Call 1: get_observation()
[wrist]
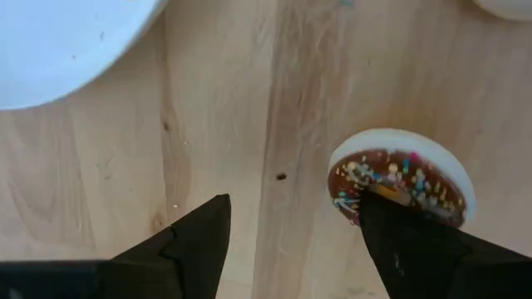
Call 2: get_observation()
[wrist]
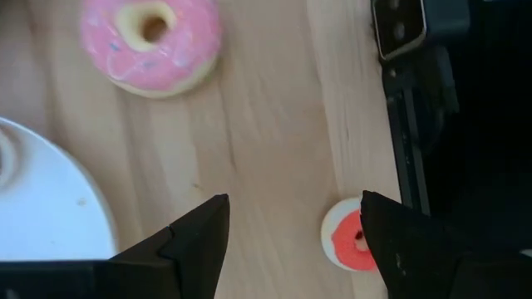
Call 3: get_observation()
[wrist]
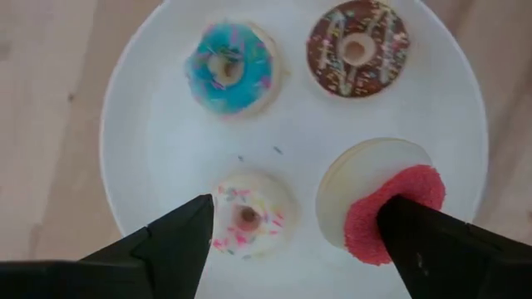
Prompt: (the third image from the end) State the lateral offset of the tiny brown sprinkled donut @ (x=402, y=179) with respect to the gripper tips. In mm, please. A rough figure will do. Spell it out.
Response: right thirty-seven millimetres

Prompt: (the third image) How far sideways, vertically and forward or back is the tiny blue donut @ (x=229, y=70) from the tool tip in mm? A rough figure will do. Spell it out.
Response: left thirty-one millimetres, then up forty-seven millimetres, then forward fifty-two millimetres

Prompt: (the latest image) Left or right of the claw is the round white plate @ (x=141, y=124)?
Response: left

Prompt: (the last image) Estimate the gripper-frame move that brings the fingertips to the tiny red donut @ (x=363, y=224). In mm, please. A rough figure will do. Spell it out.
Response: right twenty-six millimetres, then down four millimetres, then back twelve millimetres

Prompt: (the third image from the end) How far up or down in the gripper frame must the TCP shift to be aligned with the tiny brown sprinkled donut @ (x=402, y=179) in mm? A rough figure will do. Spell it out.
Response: up fourteen millimetres

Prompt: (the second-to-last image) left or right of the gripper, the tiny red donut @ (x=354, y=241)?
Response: right

